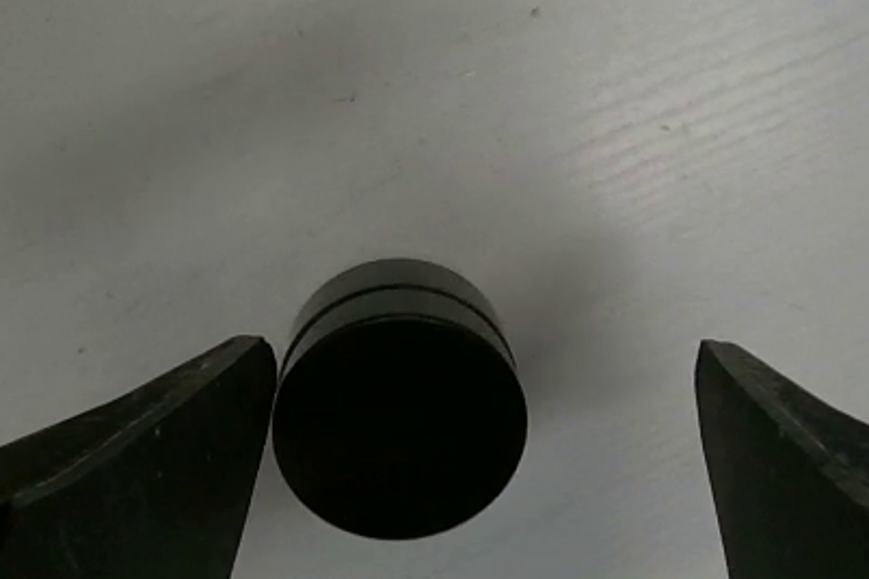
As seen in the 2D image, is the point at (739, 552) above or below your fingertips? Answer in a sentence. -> In the 2D image, the point at (739, 552) is below the fingertips.
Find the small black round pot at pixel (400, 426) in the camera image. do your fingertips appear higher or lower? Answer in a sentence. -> In the camera image, the fingertips appear higher than the small black round pot at pixel (400, 426).
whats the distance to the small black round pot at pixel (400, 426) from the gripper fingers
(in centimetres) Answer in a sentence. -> The small black round pot at pixel (400, 426) lies roughly 1.8 centimetres from the fingertips.
